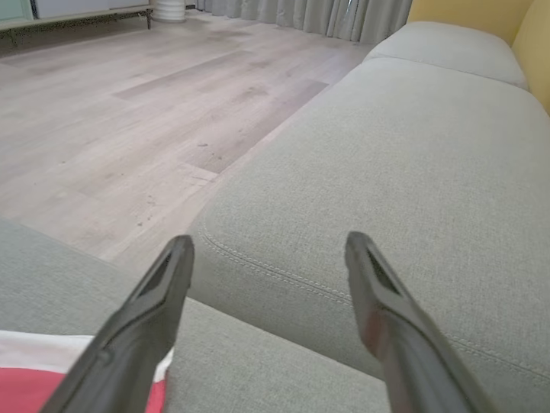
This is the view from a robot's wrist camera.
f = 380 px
1. In the actual world, the surface at 1,95 is how far from the surface at 123,327?
1843 mm.
2. the depth at the surface at 232,379?
250 mm.
3. Would you say the surface at 46,3 sits under 790 mm away from the camera?
No.
4. How far is the surface at 204,44 located from the surface at 232,379?
2638 mm.
5. Does the camera see the surface at 204,44 from a shorter distance than the surface at 474,343?
No.
6. What's the depth to the surface at 66,289?
297 mm.
7. The surface at 66,289 to the surface at 46,3, how far?
2248 mm.
